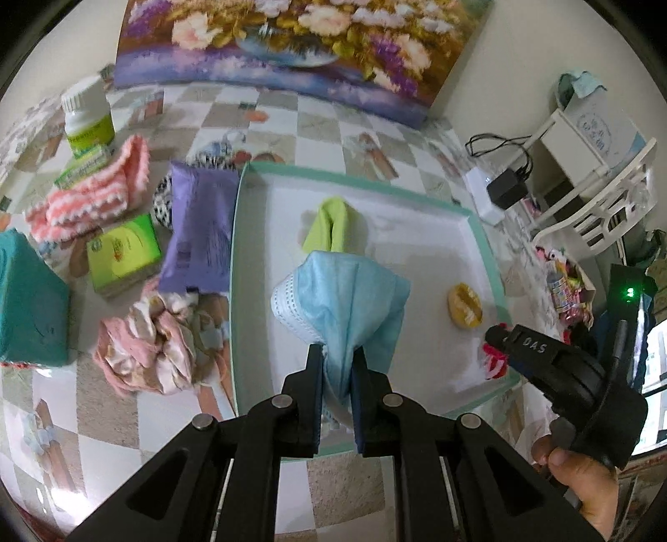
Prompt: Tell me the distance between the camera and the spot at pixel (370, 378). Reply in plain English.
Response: Relative to the camera, the spot at pixel (370, 378) sits at a depth of 3.6 in.

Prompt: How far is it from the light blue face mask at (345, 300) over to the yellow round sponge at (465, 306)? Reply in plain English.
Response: The yellow round sponge at (465, 306) lies at a distance from the light blue face mask at (345, 300) of about 7.5 in.

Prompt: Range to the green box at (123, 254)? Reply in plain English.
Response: The green box at (123, 254) is at a depth of 5.6 in.

